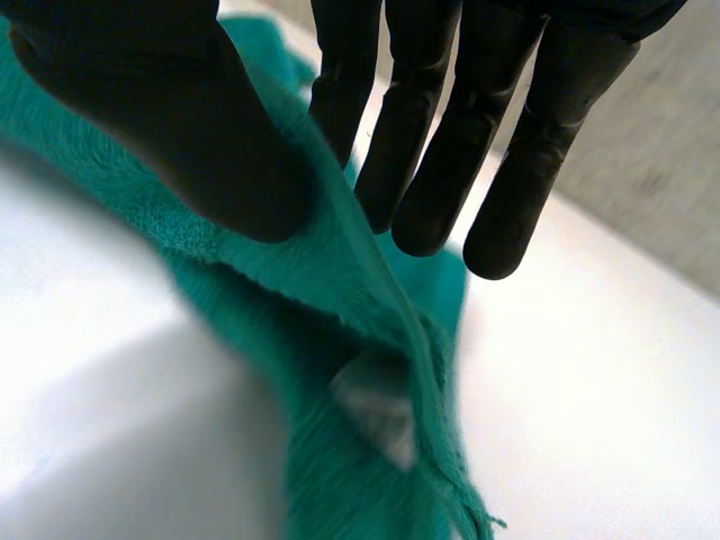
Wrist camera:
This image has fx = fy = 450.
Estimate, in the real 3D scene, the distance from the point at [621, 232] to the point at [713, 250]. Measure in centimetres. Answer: approximately 9.6 centimeters
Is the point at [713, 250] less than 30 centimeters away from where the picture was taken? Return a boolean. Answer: false
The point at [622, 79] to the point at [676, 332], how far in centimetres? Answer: approximately 32.0 centimeters
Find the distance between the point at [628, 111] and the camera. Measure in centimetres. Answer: approximately 52.7 centimeters
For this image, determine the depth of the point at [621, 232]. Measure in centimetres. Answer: approximately 56.1 centimeters
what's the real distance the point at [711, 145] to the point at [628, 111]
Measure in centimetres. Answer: approximately 9.4 centimeters
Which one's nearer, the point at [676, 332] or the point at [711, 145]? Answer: the point at [676, 332]
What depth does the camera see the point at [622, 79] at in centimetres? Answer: approximately 52.3 centimeters
